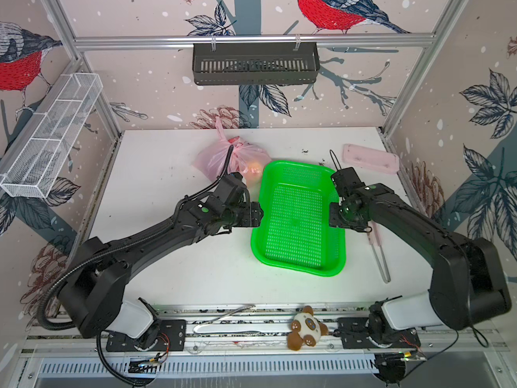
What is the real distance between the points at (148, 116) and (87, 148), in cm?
28.2
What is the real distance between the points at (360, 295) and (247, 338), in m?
0.34
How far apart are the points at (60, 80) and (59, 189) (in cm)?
34.7
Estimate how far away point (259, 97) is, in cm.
118.0
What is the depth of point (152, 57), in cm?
104.2
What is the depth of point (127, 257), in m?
0.46
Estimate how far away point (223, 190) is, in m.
0.65
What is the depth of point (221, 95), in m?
1.17
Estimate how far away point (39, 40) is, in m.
0.83
